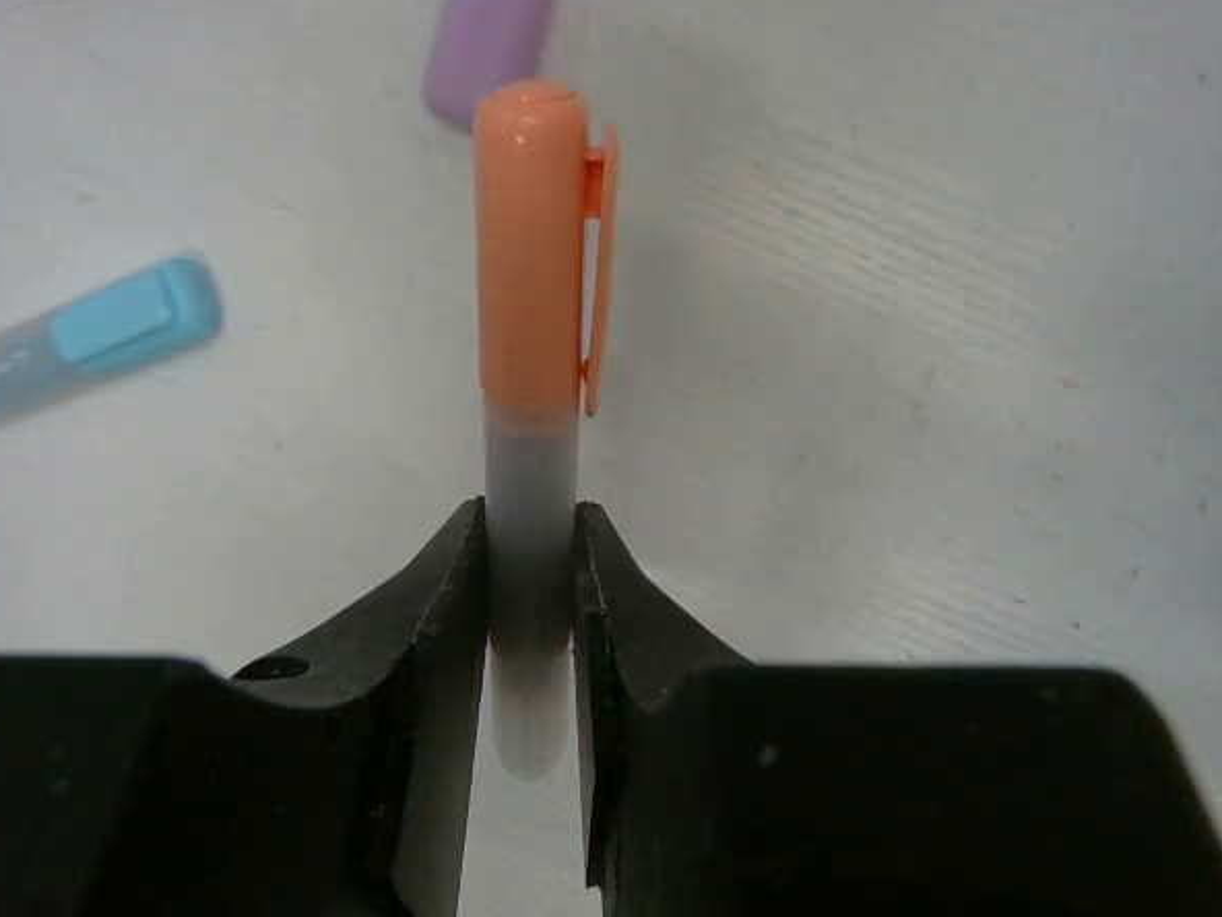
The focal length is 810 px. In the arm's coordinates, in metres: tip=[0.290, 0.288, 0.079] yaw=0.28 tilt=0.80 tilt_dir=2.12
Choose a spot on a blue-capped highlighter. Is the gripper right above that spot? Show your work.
Blue-capped highlighter: pixel (157, 312)
Spot straight below the gripper: (534, 523)
Gap right in the image ≈ -0.123 m
Gap up in the image ≈ 0.039 m
Image right, in the arm's axes = (cos(yaw), sin(yaw)) = (cos(0.28), sin(0.28)) = (0.961, 0.276)
Image up, in the arm's axes = (-sin(yaw), cos(yaw)) = (-0.276, 0.961)
Move = gap right × image right + gap up × image up = -0.123 × (0.961, 0.276) + 0.039 × (-0.276, 0.961) = (-0.129, 0.004) m
Target = tip + move = (0.290, 0.288) + (-0.129, 0.004) = (0.161, 0.292) m
Length of the move = √((-0.129)² + 0.004²) = 0.129 m
Lined up (within 0.02 m)? 0.129 ≥ 0.02, so no
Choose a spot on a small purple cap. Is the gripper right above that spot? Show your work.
Small purple cap: pixel (492, 34)
Spot straight below the gripper: (534, 523)
Gap right in the image ≈ -0.026 m
Gap up in the image ≈ 0.104 m
Image right, in the arm's axes = (cos(yaw), sin(yaw)) = (cos(0.28), sin(0.28)) = (0.961, 0.276)
Image up, in the arm's axes = (-sin(yaw), cos(yaw)) = (-0.276, 0.961)
Move = gap right × image right + gap up × image up = -0.026 × (0.961, 0.276) + 0.104 × (-0.276, 0.961) = (-0.054, 0.093) m
Target = tip + move = (0.290, 0.288) + (-0.054, 0.093) = (0.236, 0.381) m
Length of the move = √((-0.054)² + 0.093²) = 0.108 m
Lined up (within 0.02 m)? 0.108 ≥ 0.02, so no
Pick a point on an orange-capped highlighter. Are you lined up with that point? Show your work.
Orange-capped highlighter: pixel (548, 182)
Spot straight below the gripper: (534, 523)
Gap right in the image ≈ 0.014 m
Gap up in the image ≈ 0.053 m
Image right, in the arm's axes = (cos(yaw), sin(yaw)) = (cos(0.28), sin(0.28)) = (0.961, 0.276)
Image up, in the arm's axes = (-sin(yaw), cos(yaw)) = (-0.276, 0.961)
Move = gap right × image right + gap up × image up = 0.014 × (0.961, 0.276) + 0.053 × (-0.276, 0.961) = (-0.001, 0.055) m
Target = tip + move = (0.290, 0.288) + (-0.001, 0.055) = (0.289, 0.343) m
Length of the move = √((-0.001)² + 0.055²) = 0.055 m
Lined up (within 0.02 m)? 0.055 ≥ 0.02, so no
